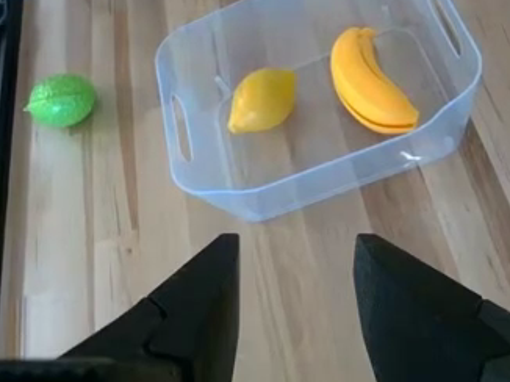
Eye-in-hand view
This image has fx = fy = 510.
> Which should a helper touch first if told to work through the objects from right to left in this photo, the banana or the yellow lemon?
the banana
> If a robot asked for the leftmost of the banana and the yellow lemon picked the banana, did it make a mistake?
yes
